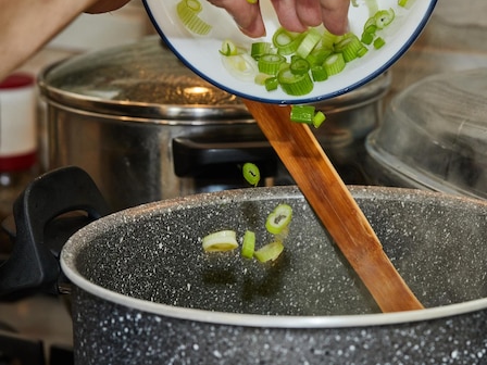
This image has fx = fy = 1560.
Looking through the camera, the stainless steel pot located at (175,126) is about 105cm away.
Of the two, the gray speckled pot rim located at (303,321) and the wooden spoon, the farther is the wooden spoon.
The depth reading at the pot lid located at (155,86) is 109cm.
